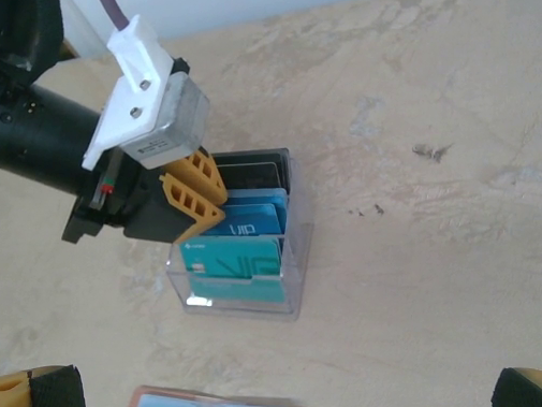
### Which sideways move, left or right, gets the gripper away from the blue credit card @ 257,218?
right

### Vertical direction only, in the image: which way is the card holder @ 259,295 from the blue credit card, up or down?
down

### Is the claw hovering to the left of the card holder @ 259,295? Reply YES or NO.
NO

